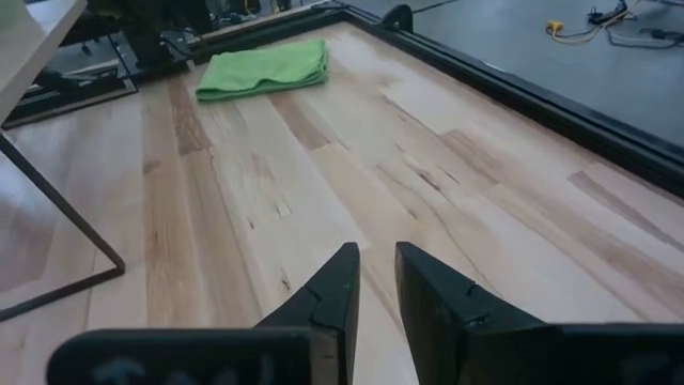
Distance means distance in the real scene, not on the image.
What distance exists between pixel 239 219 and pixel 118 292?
0.111 m

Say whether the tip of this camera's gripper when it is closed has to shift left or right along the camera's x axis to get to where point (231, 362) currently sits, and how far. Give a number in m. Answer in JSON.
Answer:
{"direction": "left", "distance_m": 0.022}

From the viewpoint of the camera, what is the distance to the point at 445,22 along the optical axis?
2961 mm

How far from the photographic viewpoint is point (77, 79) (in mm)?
586

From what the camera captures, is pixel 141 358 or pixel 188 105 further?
pixel 188 105

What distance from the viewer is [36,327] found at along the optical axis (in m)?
0.263

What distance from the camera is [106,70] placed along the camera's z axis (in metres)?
0.608

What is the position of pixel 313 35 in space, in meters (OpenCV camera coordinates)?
(-0.055, -0.300, 0.655)

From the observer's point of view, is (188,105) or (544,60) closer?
(188,105)

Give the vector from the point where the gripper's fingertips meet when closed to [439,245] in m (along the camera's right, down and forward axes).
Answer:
(0.064, 0.021, 0.159)

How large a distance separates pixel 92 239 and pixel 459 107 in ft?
1.256

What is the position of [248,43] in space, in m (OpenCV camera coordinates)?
(-0.178, -0.283, 0.649)

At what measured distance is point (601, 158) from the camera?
1.023 ft

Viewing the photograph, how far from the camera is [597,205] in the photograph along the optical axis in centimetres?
27.4

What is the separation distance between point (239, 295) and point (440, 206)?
17.7 centimetres

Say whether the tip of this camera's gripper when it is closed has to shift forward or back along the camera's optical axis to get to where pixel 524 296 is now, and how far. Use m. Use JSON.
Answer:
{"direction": "forward", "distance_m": 0.120}

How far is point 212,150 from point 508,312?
0.403 metres

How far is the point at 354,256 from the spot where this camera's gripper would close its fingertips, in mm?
18

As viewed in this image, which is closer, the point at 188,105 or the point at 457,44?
the point at 188,105

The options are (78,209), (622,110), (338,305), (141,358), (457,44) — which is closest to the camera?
(141,358)

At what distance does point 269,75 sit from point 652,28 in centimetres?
299.6

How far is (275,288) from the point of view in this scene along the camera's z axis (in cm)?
26.0

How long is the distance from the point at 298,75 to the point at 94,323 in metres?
0.383

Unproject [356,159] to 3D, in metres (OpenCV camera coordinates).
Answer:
(0.014, -0.035, 0.360)

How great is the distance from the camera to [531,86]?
0.392 m

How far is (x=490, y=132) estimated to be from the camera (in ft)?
1.194

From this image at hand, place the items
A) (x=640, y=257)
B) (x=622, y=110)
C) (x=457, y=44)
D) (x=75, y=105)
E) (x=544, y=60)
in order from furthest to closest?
(x=457, y=44), (x=544, y=60), (x=622, y=110), (x=75, y=105), (x=640, y=257)
